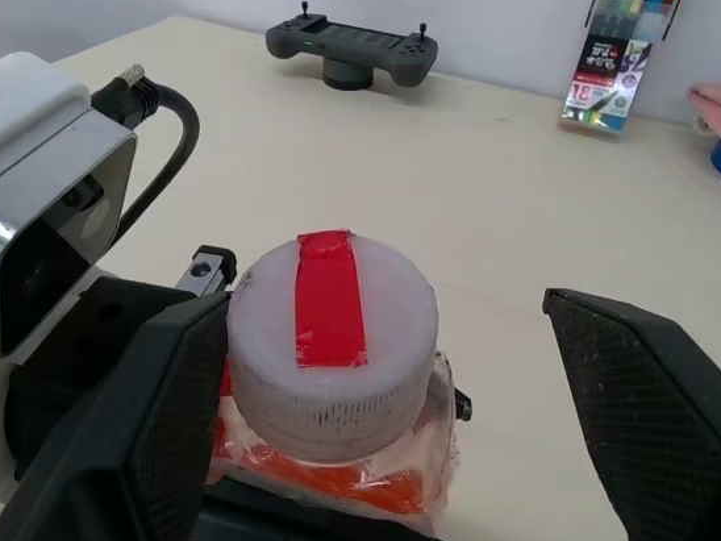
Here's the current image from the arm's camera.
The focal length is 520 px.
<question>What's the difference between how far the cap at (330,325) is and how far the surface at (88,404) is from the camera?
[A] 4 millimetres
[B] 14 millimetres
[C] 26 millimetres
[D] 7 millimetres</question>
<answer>C</answer>
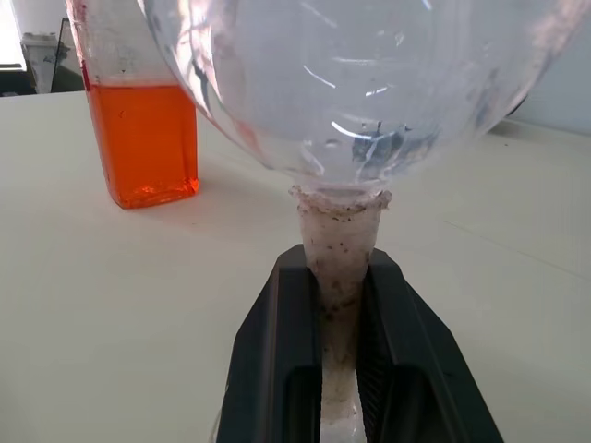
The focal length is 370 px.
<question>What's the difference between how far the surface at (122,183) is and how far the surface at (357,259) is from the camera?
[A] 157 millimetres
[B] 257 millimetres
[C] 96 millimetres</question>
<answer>A</answer>
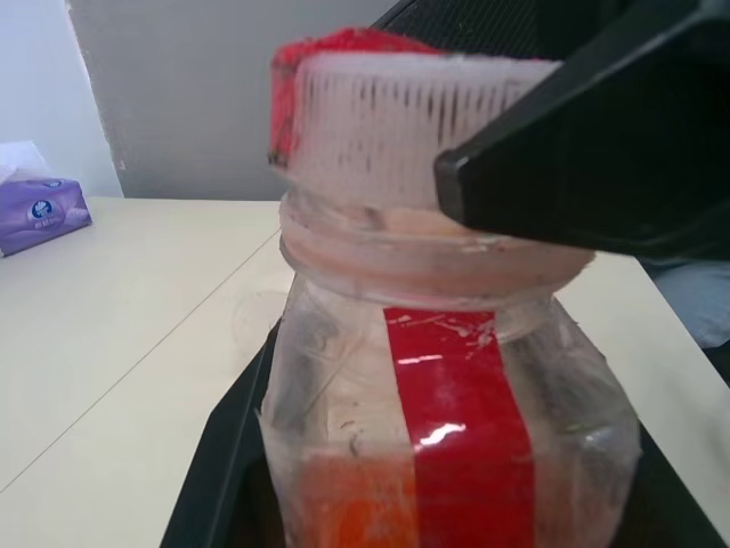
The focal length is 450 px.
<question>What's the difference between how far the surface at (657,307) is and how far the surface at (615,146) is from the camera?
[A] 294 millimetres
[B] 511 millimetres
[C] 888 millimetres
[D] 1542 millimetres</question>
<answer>A</answer>
